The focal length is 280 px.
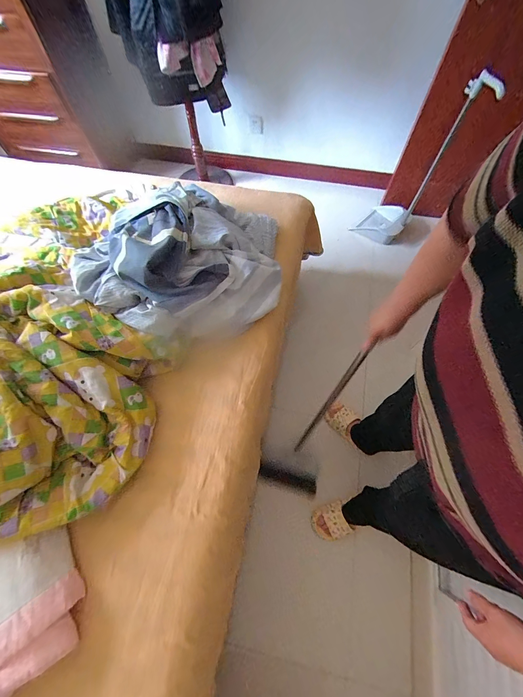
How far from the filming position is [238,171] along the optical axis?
1838 mm

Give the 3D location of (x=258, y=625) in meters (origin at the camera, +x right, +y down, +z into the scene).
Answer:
(-0.011, 0.990, 0.990)

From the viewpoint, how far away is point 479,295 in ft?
0.749

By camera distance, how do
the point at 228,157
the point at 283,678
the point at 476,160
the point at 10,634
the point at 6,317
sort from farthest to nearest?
the point at 228,157
the point at 476,160
the point at 283,678
the point at 6,317
the point at 10,634

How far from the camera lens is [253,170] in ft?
6.196

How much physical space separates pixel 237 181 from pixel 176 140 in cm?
46.9

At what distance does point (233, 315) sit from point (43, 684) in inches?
30.91

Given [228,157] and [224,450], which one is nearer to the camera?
[224,450]

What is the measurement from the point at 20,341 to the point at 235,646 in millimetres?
1172

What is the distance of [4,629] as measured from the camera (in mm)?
477

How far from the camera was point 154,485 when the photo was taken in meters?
0.632

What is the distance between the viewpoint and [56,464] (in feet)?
1.964

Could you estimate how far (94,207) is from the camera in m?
0.922

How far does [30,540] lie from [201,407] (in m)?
0.410

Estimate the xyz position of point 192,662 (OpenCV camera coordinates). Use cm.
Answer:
(-12.8, 58.2, 51.4)

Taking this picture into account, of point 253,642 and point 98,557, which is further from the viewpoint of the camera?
point 253,642

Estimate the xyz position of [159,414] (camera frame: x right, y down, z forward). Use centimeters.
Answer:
(-25.7, 16.7, 69.7)

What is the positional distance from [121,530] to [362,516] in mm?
814

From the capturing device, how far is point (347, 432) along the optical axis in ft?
3.769

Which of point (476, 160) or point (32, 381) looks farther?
point (476, 160)

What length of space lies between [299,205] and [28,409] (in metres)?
0.991

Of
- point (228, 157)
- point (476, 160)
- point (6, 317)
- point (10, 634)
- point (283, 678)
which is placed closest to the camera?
point (10, 634)

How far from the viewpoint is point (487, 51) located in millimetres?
1032
